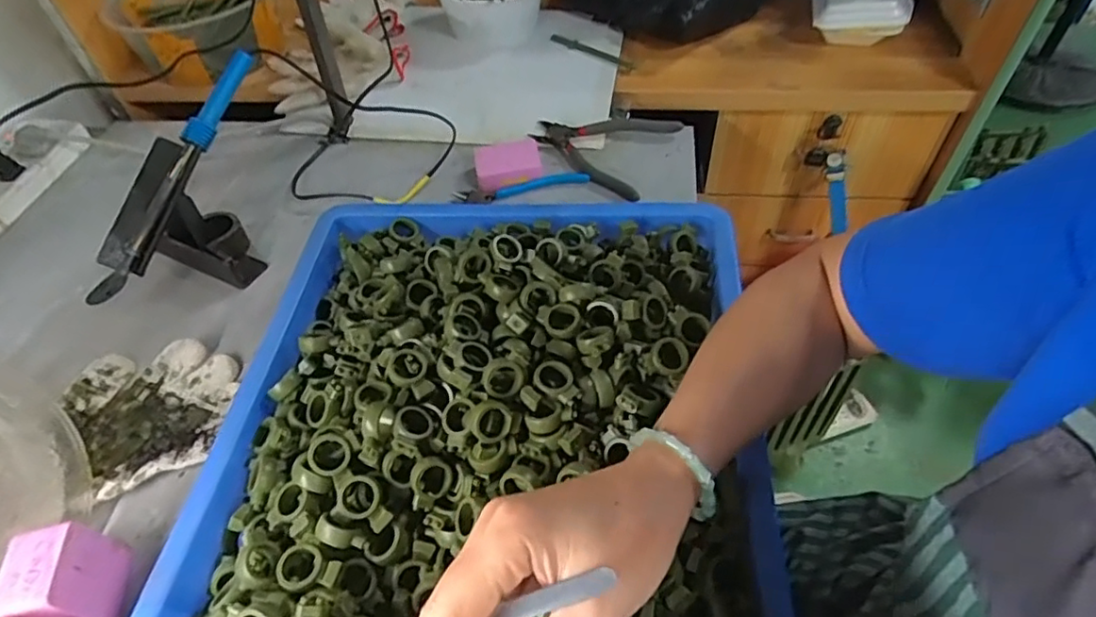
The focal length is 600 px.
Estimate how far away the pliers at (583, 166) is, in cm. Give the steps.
Edges: (539, 125), (684, 126)
Real size across the view ≈ 17.8 cm
Apparent size = sqrt((684 - 539)^2 + (126 - 125)^2) = 145 px
Depth = focal length * real size / apparent size = 600 * 17.8 / 145 = 73.7 cm
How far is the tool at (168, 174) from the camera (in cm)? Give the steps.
Edges: (238, 50), (238, 288)
Real size across the view ≈ 23.7 cm
Apparent size = 288 - 50 = 238 px
Depth = focal length * real size / apparent size = 600 * 23.7 / 238 = 59.7 cm
